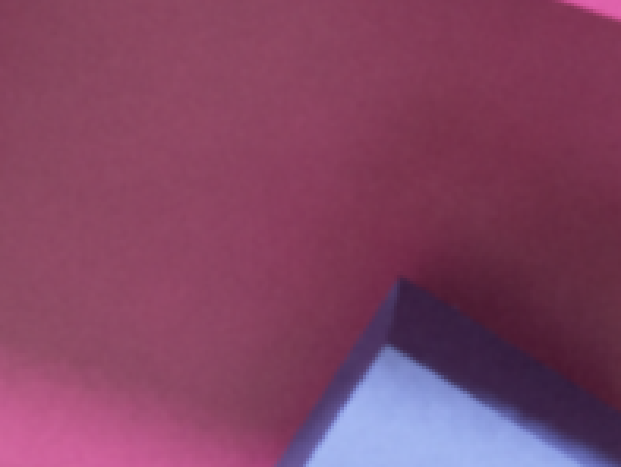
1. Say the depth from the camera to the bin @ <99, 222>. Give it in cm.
approximately 18.7 cm
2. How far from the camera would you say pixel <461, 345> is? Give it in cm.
approximately 17.0 cm
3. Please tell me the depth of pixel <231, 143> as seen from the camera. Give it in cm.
approximately 18.2 cm
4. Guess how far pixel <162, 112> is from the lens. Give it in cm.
approximately 18.2 cm
